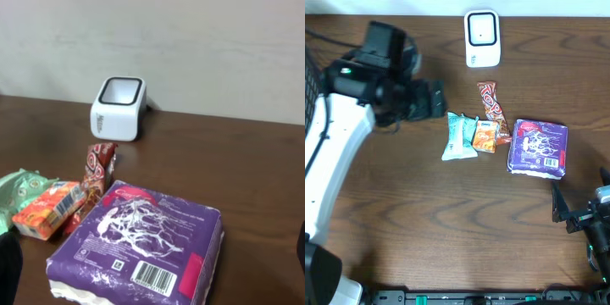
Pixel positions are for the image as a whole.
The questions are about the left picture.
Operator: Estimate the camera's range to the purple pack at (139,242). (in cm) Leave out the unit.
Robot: 22.9
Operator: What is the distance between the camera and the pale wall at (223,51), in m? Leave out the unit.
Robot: 0.510
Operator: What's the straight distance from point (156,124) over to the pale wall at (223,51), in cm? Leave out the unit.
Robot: 18.7
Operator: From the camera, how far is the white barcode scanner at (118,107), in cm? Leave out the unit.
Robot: 46.6
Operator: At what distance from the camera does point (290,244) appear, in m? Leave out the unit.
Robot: 0.298
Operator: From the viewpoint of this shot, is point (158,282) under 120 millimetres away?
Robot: no
